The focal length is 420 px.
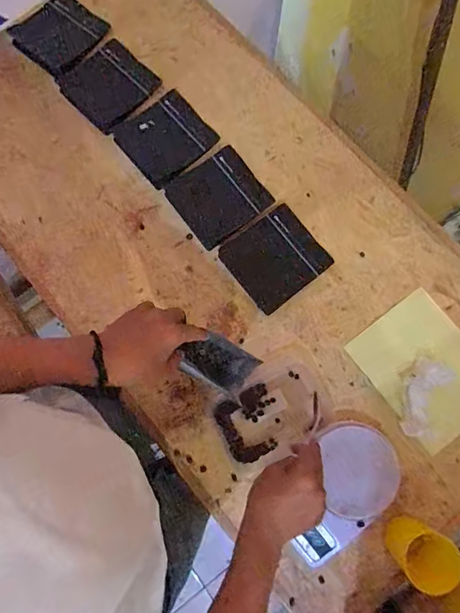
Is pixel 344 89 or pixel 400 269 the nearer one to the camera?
pixel 400 269

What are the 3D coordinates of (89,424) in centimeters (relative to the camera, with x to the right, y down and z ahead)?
(-12.7, 10.7, 37.9)

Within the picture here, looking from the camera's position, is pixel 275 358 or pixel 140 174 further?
pixel 140 174

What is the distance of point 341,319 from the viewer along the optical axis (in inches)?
26.75

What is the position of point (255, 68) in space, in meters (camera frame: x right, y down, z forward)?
(0.046, -0.434, 0.761)

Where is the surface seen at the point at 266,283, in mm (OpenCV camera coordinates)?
(60, -38, 688)

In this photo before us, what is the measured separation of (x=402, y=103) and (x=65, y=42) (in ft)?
3.079

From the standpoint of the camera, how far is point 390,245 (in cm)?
70.2

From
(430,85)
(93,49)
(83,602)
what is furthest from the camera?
(430,85)

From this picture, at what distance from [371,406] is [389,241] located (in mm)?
274

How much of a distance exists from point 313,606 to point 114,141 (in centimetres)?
80.9

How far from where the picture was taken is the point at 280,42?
1295 mm

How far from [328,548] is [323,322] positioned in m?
0.331

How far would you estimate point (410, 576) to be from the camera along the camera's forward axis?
0.536m

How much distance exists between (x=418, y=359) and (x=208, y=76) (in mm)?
606

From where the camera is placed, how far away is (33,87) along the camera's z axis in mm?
771

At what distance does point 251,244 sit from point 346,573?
1.699 ft

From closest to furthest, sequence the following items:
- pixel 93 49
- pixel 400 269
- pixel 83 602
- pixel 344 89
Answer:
pixel 83 602
pixel 400 269
pixel 93 49
pixel 344 89

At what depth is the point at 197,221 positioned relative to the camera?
715 mm

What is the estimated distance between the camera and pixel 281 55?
4.404 ft

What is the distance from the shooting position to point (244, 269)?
27.28 inches

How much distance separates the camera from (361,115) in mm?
1309

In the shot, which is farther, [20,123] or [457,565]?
[20,123]
